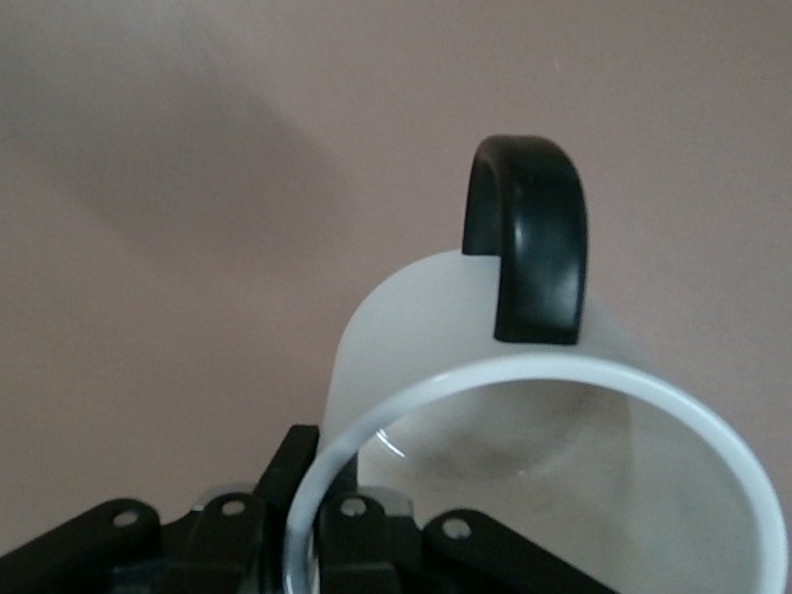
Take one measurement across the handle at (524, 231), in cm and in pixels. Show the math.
Actual size ~ 4.1 cm
Edges: (520, 343), (529, 137)
Size in the image = sqrt((529 - 520)**2 + (343 - 137)**2) = 206 px
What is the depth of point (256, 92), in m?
0.36
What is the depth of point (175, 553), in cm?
11.0
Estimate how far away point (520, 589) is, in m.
0.09
